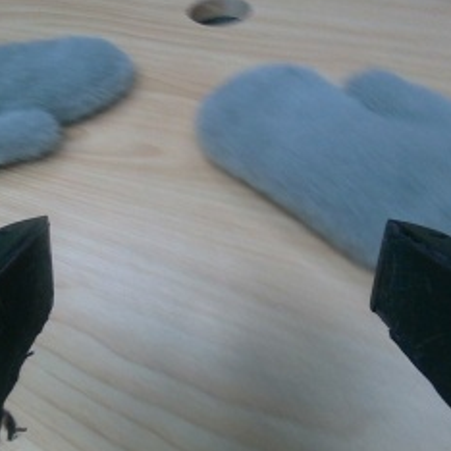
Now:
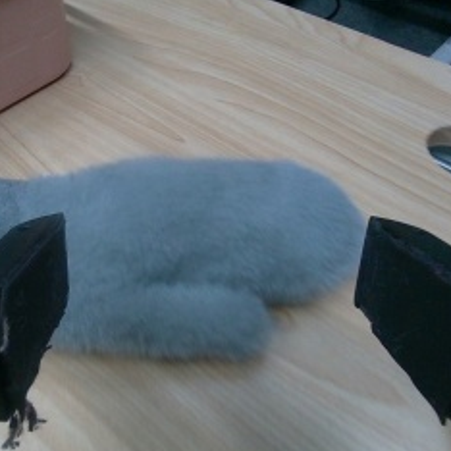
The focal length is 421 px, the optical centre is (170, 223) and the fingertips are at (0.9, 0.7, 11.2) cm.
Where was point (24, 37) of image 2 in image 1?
out of view
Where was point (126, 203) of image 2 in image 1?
out of view
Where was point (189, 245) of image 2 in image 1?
out of view
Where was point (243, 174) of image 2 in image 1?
[30, 45]
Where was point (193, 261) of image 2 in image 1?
out of view
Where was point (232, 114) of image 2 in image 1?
[42, 30]
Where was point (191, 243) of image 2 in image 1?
out of view
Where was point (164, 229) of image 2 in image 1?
out of view
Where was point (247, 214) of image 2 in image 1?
[32, 64]
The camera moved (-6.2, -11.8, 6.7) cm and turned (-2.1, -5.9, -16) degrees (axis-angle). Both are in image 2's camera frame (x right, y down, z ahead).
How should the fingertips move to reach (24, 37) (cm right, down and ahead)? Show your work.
Match in image 1: out of view, so can't triangulate
Estimated depth ≈ 25.6 cm
Right of the camera ≈ -9.0 cm
Down from the camera ≈ -11.4 cm
Offset = (right, down, depth) - fingertips = (-9.0, -11.4, 25.6) - (0.9, 0.7, 11.2) = (-9.9, -12.1, 14.4) cm
Between the fingers? no
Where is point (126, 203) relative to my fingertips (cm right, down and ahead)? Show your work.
Match in image 1: out of view, so can't triangulate
Estimated depth ≈ 18.8 cm
Right of the camera = (x - centre x) × depth / focal length = (126 - 170) × 18.8 / 421 = -2.0 cm
Down from the camera = (y - centre y) × depth / focal length = (203 - 223) × 18.8 / 421 = -0.9 cm
Offset = (right, down, depth) - fingertips = (-2.0, -0.9, 18.8) - (0.9, 0.7, 11.2) = (-2.9, -1.6, 7.6) cm
Between the fingers? no
